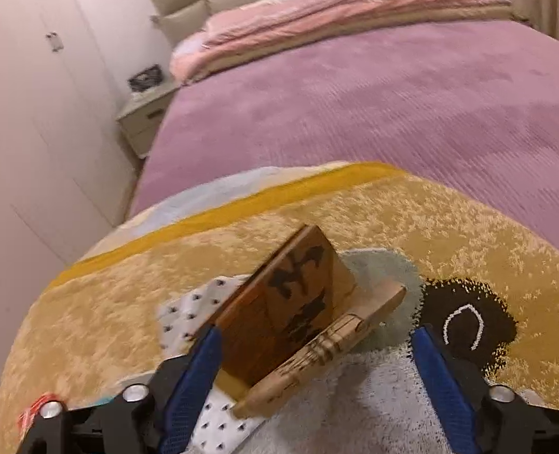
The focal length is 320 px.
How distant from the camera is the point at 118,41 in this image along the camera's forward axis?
5.528ft

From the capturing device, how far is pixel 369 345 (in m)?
0.144

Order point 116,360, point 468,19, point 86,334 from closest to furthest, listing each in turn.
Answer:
point 116,360 < point 86,334 < point 468,19

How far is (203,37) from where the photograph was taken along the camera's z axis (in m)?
1.252

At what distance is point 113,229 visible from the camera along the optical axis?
1.580m

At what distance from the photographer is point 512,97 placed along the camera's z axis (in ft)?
1.854

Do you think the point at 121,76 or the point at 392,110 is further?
the point at 121,76

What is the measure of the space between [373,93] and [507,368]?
73.3 centimetres

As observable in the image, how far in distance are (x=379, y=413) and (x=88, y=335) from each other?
8.77 inches

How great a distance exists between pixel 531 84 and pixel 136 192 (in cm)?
108.1

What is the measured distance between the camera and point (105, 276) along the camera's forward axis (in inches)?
9.73

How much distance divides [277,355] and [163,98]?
6.270ft

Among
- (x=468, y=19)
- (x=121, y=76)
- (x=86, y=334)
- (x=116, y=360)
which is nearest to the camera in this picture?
(x=116, y=360)

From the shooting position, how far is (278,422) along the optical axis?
0.134 meters

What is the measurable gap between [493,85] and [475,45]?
372mm

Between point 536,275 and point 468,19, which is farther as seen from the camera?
point 468,19

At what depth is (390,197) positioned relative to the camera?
0.195 meters

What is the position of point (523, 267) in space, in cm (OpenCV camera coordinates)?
(13.1, 2.0, 13.5)

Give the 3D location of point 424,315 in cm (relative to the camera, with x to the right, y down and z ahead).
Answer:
(7.1, 4.4, 14.2)

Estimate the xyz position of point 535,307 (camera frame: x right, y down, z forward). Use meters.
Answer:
(0.129, 0.039, 0.120)

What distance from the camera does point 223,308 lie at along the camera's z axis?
135 mm

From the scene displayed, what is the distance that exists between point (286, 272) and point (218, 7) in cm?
187.6
